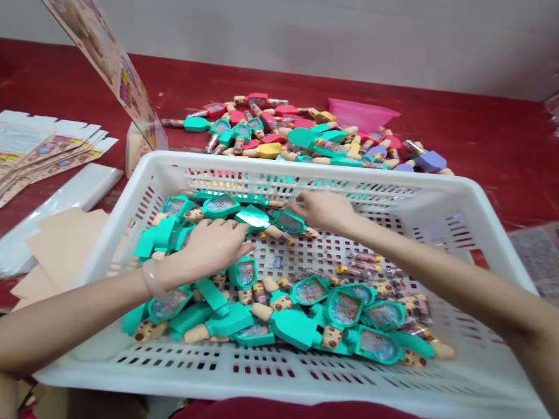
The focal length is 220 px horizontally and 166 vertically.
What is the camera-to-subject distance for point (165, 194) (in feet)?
1.458

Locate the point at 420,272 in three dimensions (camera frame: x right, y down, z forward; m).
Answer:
(0.168, 0.103, 0.295)

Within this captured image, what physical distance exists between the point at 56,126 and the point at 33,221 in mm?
396

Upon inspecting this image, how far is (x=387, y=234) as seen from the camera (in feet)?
1.050

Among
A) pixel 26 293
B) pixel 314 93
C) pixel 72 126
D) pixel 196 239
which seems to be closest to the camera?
pixel 196 239

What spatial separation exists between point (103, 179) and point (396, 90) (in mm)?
1049

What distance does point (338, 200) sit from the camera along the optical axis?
35.9 centimetres

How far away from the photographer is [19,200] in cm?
45.5

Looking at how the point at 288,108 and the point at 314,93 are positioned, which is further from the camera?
the point at 314,93

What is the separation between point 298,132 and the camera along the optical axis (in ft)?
1.751

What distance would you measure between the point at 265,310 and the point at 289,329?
52 millimetres

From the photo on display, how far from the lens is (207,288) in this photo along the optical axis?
14.25 inches

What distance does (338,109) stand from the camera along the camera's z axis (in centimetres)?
69.1

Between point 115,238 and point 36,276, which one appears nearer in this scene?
point 115,238

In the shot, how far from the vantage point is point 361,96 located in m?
0.867

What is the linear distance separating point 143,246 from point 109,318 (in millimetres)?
173

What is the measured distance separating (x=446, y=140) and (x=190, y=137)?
32.96 inches

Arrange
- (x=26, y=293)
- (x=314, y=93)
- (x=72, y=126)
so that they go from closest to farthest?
(x=26, y=293)
(x=72, y=126)
(x=314, y=93)

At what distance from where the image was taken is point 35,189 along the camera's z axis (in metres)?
0.474

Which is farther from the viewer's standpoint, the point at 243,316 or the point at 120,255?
the point at 243,316

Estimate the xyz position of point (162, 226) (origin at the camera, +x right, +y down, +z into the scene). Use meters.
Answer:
(-0.214, 0.041, 0.374)

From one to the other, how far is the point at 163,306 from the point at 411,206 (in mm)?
564

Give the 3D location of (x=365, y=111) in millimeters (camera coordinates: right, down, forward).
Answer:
(243, -379, 681)
